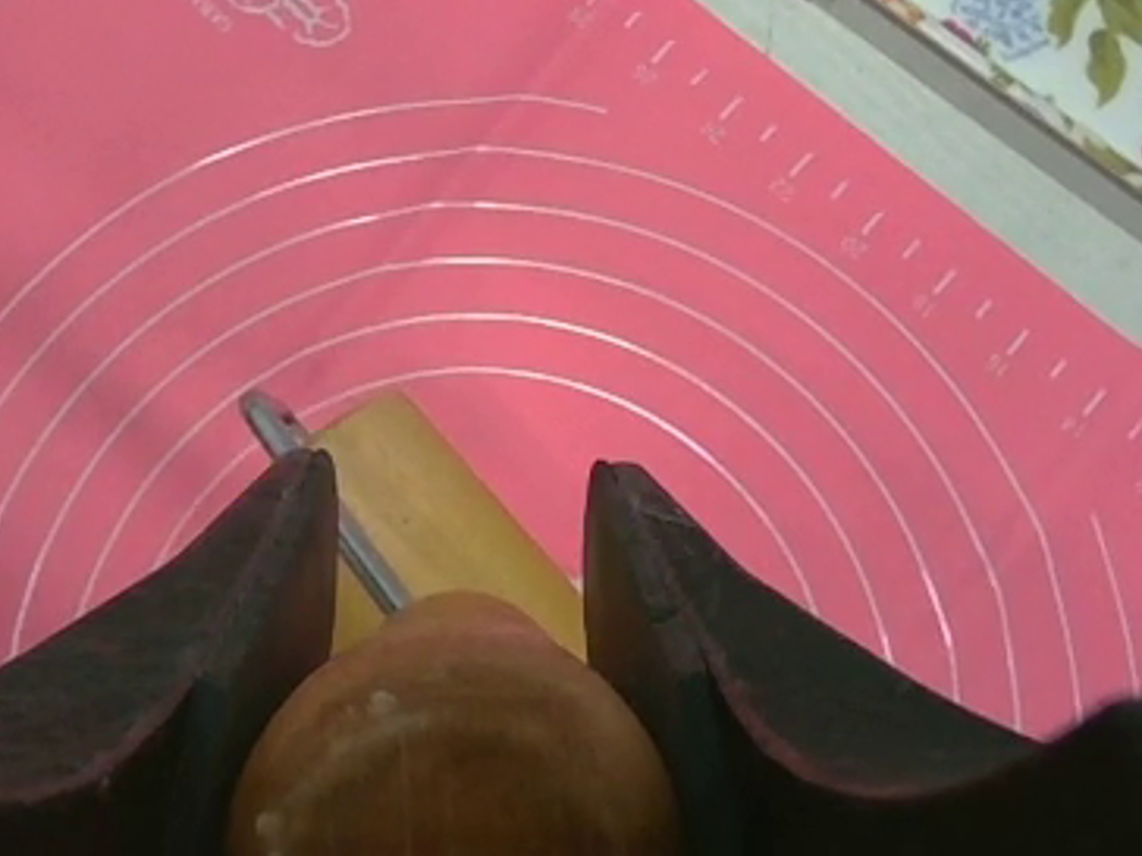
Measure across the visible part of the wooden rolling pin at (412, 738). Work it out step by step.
Real span ≈ 2.3 cm
Endpoints: (261, 738), (647, 738)
Span in pixels = 647 - 261 = 386 px
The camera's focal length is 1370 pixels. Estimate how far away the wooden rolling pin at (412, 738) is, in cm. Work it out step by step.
Depth = focal length · real span / span in pixels = 1370 · 2.3 / 386 = 8.2 cm
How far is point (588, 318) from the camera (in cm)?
28.6
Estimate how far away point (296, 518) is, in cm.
12.4
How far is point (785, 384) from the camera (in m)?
0.281
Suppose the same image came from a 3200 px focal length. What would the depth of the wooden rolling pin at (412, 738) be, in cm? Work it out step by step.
Depth = focal length · real span / span in pixels = 3200 · 2.3 / 386 = 19.1 cm
